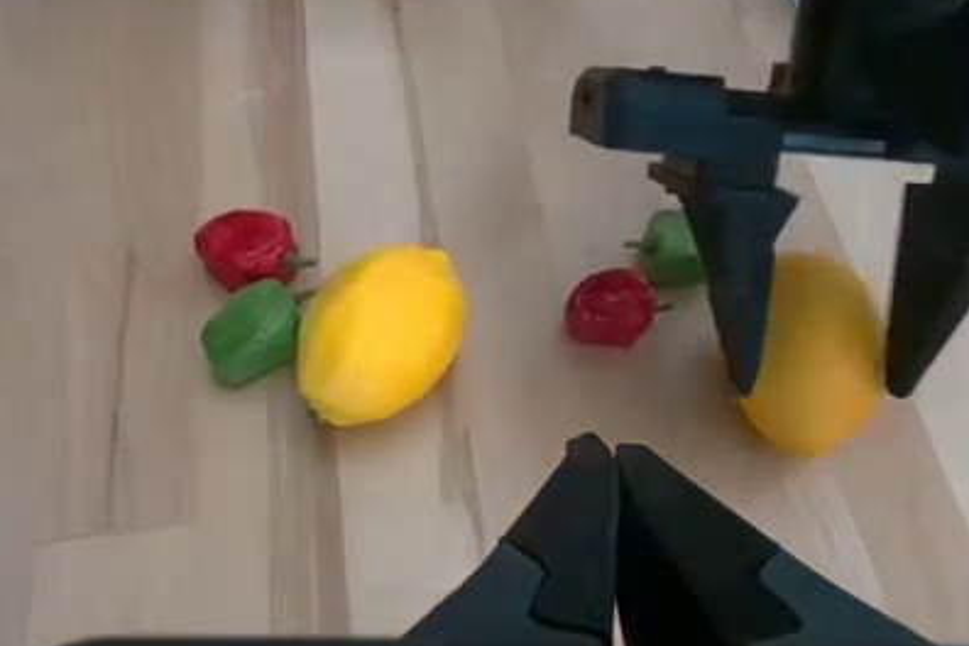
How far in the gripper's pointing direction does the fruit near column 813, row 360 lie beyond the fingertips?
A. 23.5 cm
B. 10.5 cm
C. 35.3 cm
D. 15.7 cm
D
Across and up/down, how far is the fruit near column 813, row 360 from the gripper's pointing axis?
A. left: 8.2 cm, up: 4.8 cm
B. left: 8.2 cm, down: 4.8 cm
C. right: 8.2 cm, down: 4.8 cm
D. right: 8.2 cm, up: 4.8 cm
C
